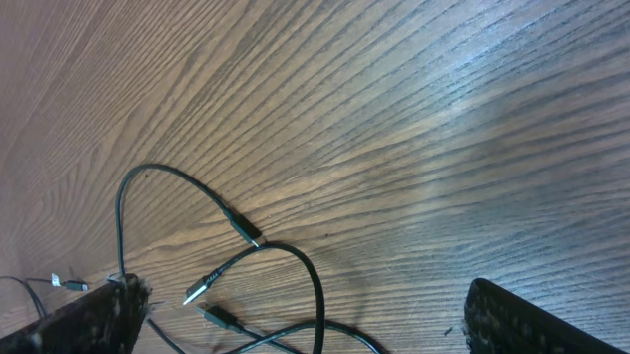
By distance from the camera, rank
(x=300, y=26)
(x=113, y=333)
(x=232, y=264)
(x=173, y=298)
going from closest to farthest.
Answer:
(x=113, y=333)
(x=300, y=26)
(x=232, y=264)
(x=173, y=298)

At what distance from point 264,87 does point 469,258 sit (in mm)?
164

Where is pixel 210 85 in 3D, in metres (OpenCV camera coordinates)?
(-0.078, -0.069, 0.239)

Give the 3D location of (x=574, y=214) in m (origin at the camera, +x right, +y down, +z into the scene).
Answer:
(0.120, 0.018, 0.150)

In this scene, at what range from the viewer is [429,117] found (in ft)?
0.56

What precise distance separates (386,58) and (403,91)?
2.0cm

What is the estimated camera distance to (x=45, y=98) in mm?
367

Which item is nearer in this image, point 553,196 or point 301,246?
point 553,196

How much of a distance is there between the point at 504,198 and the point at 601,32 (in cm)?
7.9

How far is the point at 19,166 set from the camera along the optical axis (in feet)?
1.47

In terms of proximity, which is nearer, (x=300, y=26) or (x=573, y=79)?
(x=573, y=79)

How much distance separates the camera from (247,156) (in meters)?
0.24

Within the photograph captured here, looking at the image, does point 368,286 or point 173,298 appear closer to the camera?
point 368,286

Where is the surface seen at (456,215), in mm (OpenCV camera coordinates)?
(77, 21, 176)

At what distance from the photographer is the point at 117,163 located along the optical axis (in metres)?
0.32

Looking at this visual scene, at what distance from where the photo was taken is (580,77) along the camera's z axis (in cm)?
13.8

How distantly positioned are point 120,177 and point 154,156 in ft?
0.22

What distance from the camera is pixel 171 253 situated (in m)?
0.32

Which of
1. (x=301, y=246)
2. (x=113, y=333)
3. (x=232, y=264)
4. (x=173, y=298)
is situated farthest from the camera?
(x=173, y=298)

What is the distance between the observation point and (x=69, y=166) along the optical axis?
376mm

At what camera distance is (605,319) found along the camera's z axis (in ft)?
0.51

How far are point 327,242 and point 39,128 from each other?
403 mm

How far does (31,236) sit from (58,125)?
240 millimetres
